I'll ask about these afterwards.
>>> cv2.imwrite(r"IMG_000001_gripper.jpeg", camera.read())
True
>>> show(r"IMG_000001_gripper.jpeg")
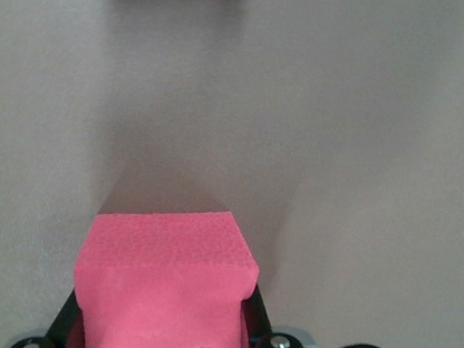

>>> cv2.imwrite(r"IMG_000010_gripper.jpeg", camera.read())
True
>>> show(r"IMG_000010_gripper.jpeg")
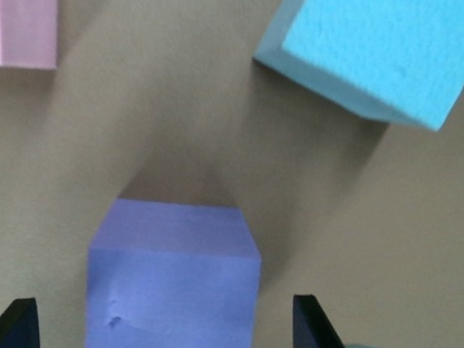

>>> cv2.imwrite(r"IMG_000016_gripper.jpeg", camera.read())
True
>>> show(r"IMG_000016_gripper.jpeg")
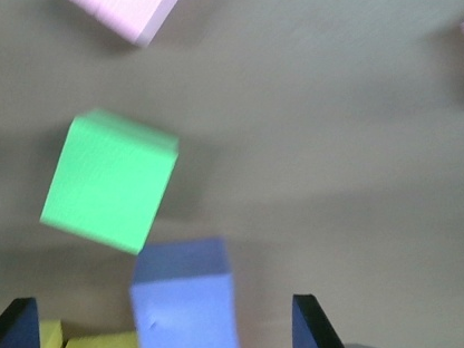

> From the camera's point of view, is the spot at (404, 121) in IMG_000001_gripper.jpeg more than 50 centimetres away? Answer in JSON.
{"value": false}
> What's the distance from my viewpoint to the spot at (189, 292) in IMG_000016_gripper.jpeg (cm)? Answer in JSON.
{"value_cm": 25.6}
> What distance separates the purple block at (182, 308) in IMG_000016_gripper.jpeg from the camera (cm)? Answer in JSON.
{"value_cm": 25.7}
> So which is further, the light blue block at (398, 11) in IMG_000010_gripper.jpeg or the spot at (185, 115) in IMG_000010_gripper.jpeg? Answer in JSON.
{"value": "spot at (185, 115) in IMG_000010_gripper.jpeg"}
